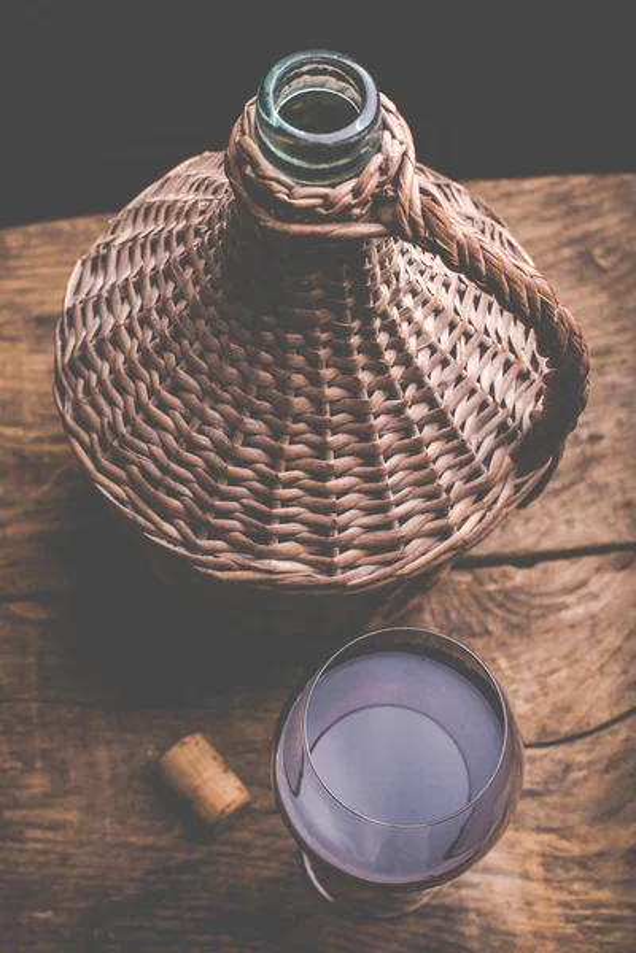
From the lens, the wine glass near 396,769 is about 0.628 metres away.
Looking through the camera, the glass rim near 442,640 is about 0.607 metres away.
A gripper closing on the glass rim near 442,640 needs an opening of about 0.075 metres.
